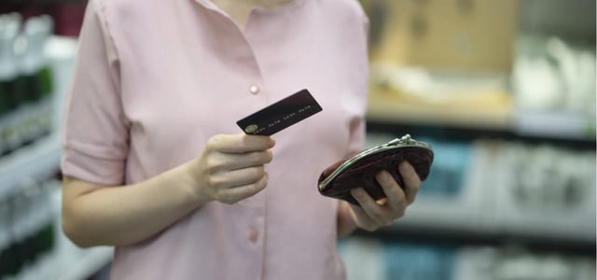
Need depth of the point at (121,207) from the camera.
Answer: 1519 millimeters
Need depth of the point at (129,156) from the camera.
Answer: 1562 millimeters
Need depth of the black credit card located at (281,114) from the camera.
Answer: 1391 millimeters
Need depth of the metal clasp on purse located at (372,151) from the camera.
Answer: 1447 millimeters
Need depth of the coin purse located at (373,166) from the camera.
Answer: 1474 millimeters
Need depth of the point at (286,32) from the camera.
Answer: 1583 millimeters
